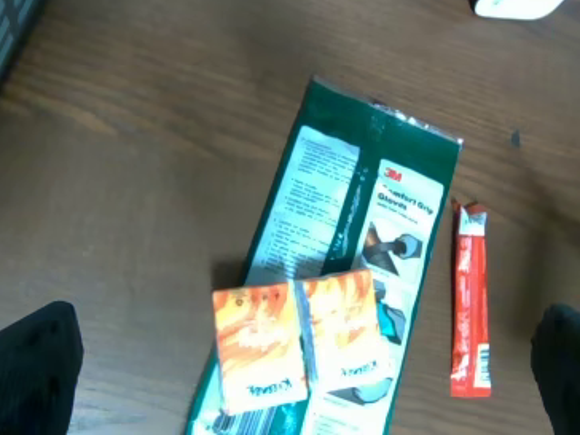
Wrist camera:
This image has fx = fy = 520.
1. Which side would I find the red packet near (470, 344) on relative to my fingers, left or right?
right
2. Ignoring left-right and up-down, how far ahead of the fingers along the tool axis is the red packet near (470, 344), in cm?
22.1 centimetres
